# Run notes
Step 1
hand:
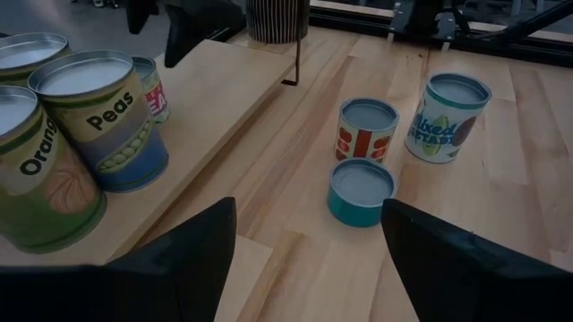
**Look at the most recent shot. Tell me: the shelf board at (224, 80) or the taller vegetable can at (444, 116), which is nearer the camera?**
taller vegetable can

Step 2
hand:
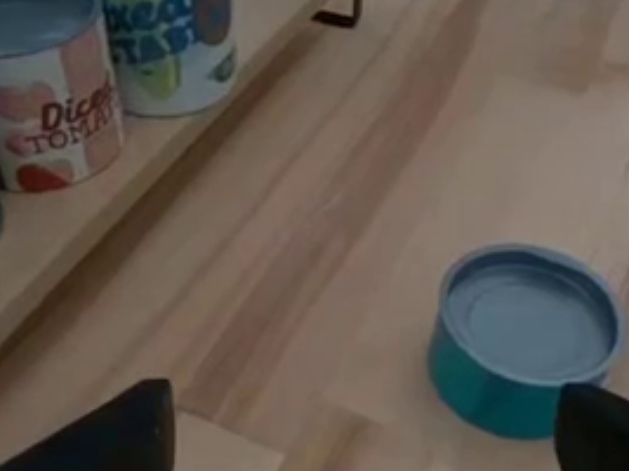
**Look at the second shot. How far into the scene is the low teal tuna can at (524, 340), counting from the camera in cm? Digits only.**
27.5

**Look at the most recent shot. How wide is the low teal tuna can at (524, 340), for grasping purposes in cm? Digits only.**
6.1

